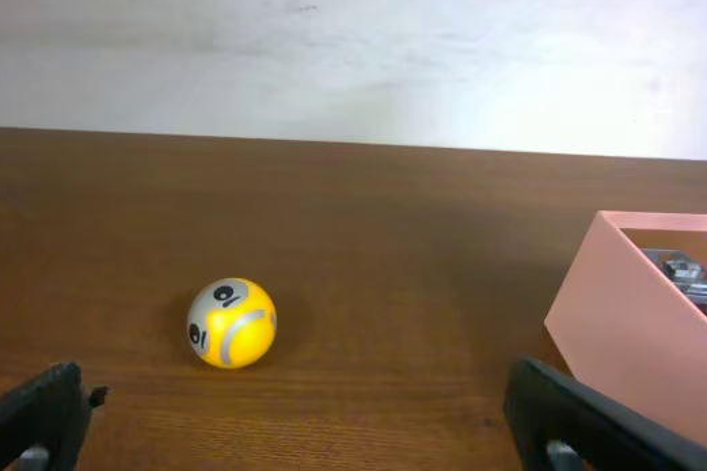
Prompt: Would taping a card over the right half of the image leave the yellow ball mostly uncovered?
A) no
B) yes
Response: B

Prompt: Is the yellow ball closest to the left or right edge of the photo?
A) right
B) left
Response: B

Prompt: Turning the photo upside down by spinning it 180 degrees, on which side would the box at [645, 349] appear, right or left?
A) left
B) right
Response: A

